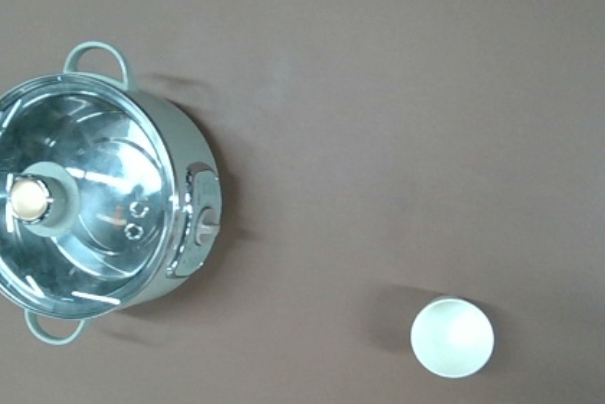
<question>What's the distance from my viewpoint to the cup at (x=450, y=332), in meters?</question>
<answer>About 0.551 m from the camera.</answer>
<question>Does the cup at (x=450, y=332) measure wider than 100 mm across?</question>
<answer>no</answer>
